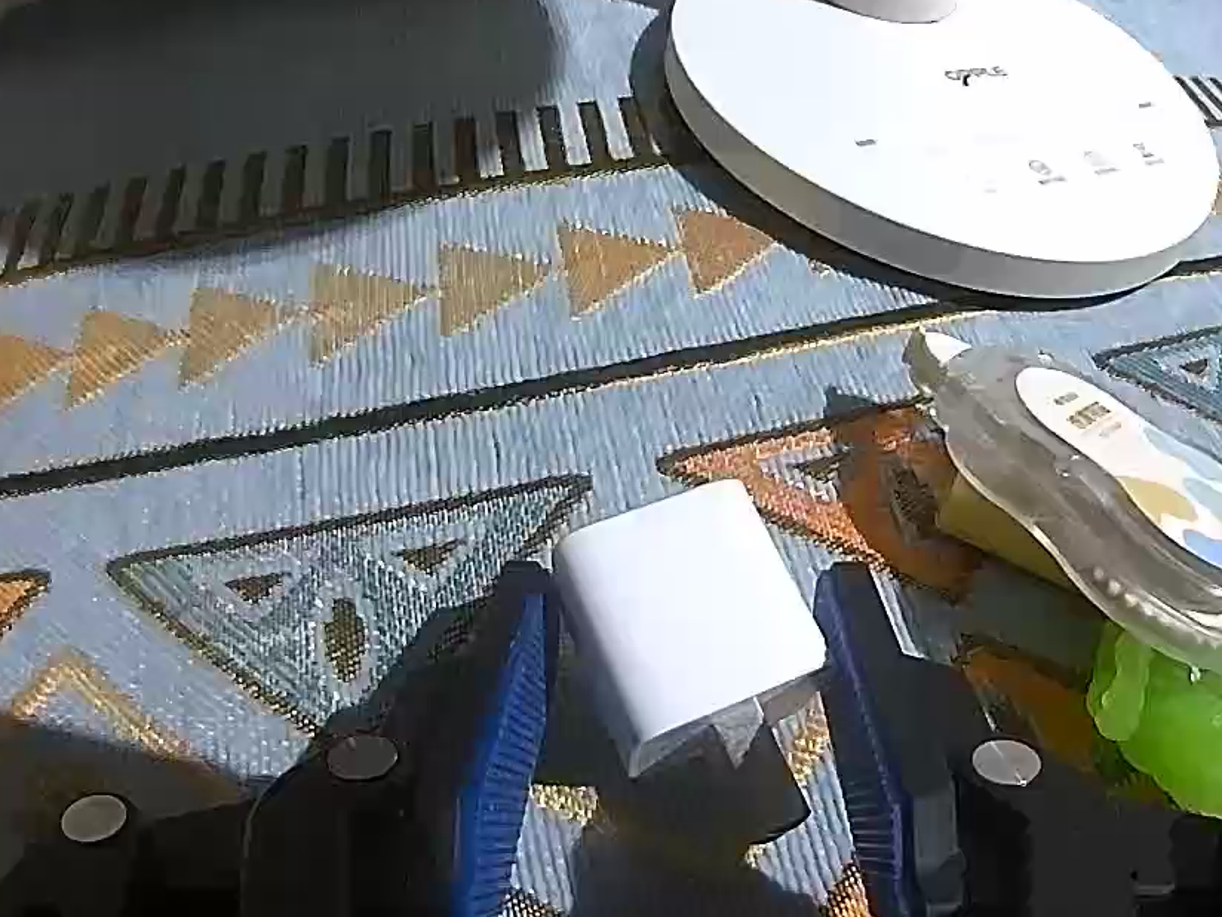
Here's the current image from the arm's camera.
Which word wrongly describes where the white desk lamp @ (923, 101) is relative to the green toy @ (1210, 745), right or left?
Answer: right
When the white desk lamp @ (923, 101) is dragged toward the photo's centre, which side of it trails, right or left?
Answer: right
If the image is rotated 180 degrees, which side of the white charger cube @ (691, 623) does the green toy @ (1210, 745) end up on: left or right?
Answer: left
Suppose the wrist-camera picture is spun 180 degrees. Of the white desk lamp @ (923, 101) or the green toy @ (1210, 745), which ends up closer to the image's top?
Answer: the green toy
